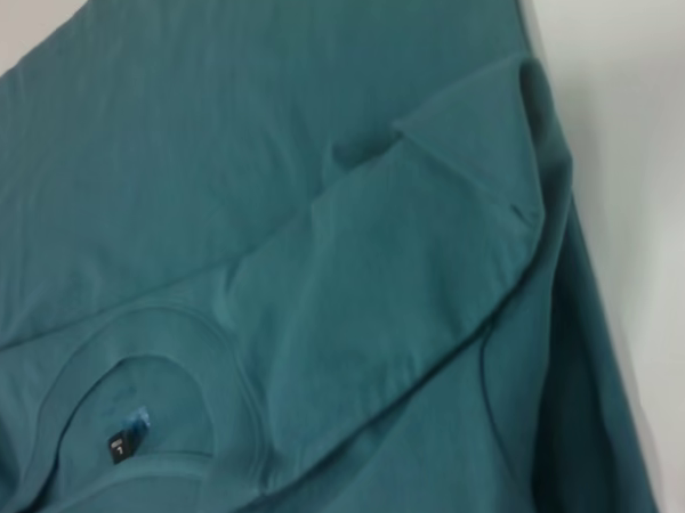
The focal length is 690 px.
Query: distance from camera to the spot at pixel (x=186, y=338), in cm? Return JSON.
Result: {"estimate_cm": 34.2}
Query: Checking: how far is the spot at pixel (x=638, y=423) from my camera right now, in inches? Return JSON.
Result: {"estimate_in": 8.4}
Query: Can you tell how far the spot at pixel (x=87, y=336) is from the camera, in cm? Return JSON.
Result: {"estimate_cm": 39.1}
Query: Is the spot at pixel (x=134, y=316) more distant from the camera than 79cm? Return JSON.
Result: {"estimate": false}
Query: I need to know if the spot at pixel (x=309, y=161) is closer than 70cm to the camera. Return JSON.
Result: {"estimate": true}
